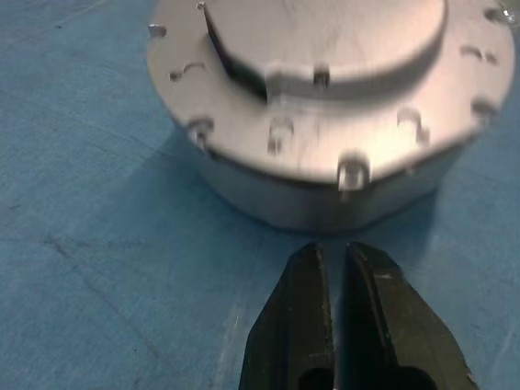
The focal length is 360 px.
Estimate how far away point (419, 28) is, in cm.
8.0
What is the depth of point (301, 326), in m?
0.065
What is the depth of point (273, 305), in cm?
7.6
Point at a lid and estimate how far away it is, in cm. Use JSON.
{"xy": [323, 38], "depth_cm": 7.9}
